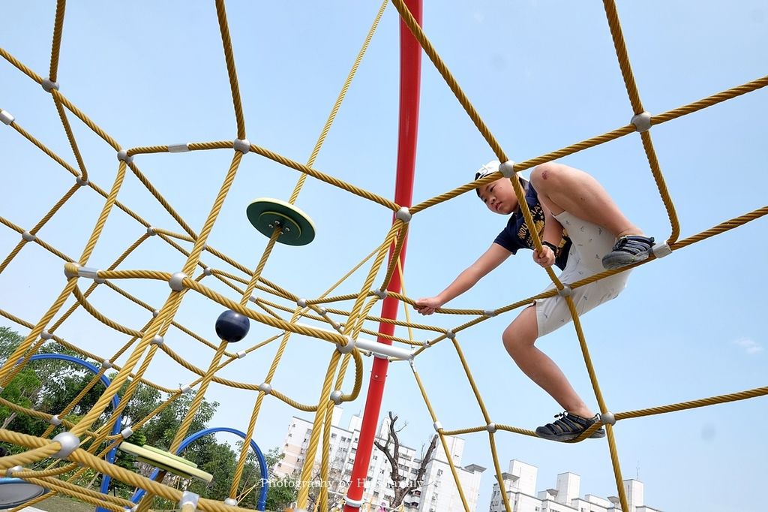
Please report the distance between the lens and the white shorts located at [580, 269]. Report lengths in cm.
201.5
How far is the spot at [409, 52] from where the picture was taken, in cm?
297.7
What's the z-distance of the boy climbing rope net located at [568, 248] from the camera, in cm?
211.0
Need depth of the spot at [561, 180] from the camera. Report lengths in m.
1.791
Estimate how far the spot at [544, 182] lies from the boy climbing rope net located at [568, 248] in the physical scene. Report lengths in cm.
38.6
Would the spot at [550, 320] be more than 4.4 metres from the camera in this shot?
No.
